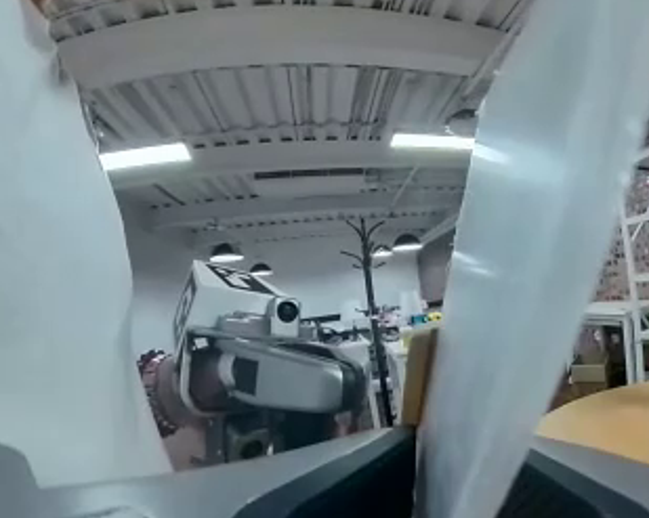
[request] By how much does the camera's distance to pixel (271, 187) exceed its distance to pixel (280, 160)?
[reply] 0.66 meters
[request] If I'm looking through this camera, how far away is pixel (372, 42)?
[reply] 1.89 meters
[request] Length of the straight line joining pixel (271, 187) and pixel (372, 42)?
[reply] 2.91 meters
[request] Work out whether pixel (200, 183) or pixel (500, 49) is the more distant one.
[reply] Pixel (200, 183)
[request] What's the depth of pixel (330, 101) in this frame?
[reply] 3.13 meters
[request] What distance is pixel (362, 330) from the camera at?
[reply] 2.89 meters
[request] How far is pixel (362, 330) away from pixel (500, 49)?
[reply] 2.52 meters
